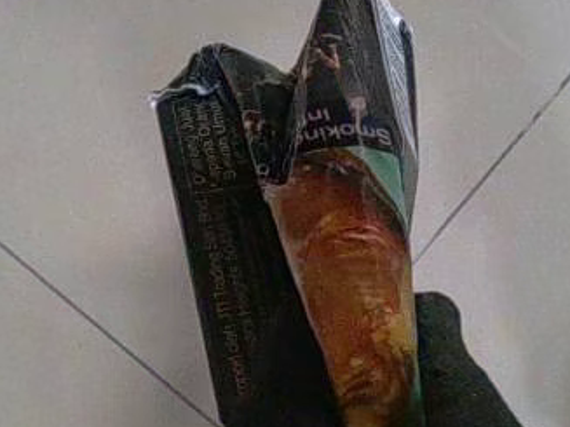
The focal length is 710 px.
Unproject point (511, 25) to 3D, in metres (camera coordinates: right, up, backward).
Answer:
(0.202, 0.166, -0.640)

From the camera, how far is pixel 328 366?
69 mm

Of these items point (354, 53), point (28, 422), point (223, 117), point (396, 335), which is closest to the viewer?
point (396, 335)

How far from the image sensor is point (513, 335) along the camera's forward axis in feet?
2.02

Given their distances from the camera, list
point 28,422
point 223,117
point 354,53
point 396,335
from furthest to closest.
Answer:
point 28,422
point 223,117
point 354,53
point 396,335

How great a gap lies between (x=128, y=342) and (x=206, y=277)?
1.640 feet

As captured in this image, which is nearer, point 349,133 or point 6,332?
point 349,133

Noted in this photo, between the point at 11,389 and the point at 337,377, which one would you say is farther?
the point at 11,389

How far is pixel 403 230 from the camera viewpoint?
75 millimetres

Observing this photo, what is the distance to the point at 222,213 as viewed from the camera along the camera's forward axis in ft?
0.41

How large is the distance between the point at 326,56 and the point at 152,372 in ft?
1.78

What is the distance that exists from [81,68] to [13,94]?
0.06 m

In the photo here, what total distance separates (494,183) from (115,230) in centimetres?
33.4

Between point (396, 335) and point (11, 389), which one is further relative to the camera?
point (11, 389)

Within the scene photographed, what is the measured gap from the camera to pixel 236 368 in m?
0.12

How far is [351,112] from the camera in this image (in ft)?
0.28

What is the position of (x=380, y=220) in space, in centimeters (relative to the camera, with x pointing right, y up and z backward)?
(1.0, -0.1, -7.4)

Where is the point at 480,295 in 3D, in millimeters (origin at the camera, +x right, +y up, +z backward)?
(173, -74, -617)

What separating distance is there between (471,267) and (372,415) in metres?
0.58

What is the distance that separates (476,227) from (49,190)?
0.37 m

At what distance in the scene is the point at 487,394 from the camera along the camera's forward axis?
65 millimetres

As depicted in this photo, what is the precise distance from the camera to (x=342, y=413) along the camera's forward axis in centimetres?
6.6

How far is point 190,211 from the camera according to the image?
5.11 inches
